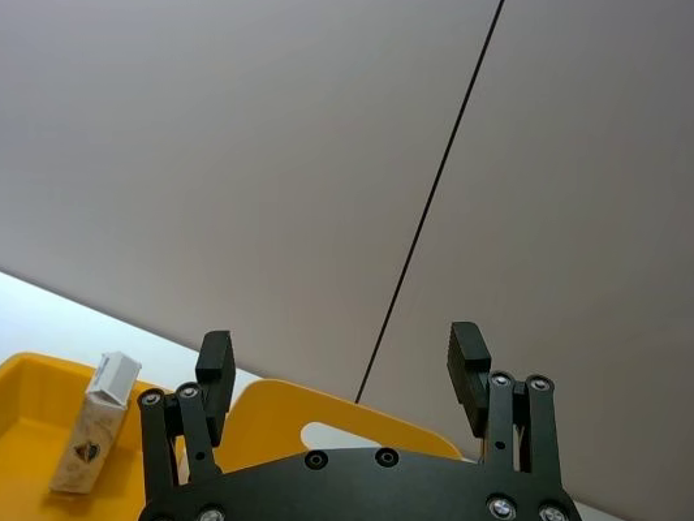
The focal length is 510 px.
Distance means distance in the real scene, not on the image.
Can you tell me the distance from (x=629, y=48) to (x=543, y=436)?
0.45 m

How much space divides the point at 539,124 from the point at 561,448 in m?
0.40

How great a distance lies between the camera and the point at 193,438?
139 mm

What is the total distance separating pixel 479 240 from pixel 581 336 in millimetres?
161

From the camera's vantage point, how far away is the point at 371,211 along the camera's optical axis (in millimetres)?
580

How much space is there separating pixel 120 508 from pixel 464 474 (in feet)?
1.36

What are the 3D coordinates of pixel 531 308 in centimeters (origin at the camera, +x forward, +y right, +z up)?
(58.5, 20.7, -5.4)

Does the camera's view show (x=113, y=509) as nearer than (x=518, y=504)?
No

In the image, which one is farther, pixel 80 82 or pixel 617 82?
pixel 80 82

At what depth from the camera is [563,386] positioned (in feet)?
2.01

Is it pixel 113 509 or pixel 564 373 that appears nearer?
pixel 113 509

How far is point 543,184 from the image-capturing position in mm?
531

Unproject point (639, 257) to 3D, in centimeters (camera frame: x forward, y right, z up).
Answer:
(54.1, 30.2, 0.3)

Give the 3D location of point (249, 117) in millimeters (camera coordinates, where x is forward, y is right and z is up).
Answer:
(568, -109, 160)

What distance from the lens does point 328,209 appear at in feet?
1.93

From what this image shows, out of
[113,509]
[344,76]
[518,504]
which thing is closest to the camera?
[518,504]

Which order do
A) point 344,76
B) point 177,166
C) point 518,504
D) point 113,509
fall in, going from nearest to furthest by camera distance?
point 518,504 → point 113,509 → point 344,76 → point 177,166

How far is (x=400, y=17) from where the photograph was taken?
1.652ft

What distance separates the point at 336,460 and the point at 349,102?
18.68 inches

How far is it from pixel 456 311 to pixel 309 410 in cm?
22.4

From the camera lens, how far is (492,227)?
0.56 m

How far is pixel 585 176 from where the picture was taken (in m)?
0.52

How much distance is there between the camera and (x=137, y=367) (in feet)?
1.42
